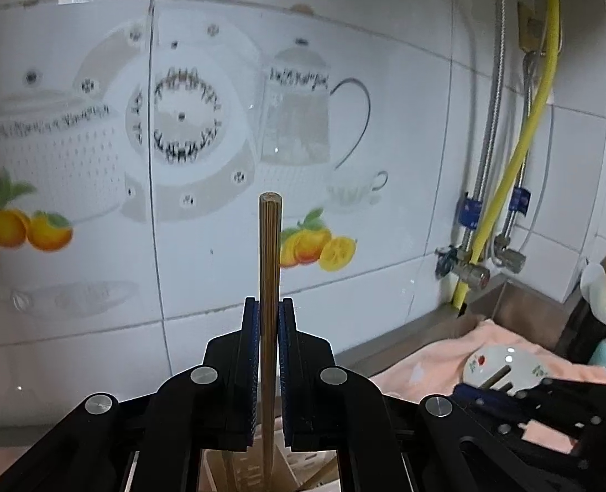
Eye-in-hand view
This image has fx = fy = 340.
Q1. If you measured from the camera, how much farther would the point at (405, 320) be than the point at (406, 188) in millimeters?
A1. 111 millimeters

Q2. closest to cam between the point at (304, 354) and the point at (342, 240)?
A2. the point at (304, 354)

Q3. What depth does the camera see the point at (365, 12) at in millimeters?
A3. 251 millimeters

